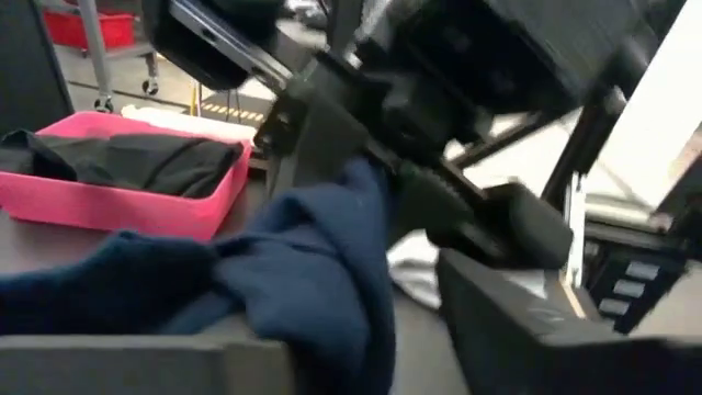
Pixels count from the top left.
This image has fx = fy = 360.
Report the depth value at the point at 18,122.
Its depth is about 134.2 cm.
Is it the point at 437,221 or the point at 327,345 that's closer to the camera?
The point at 327,345 is closest.
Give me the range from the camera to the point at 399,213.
13.0 cm from the camera.
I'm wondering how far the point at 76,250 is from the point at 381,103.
The distance is about 41.0 cm.
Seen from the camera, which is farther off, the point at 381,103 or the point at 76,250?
The farther one is the point at 76,250.
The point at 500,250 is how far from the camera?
I'd say 16.4 cm.
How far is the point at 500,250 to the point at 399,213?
Just about 6.4 cm.
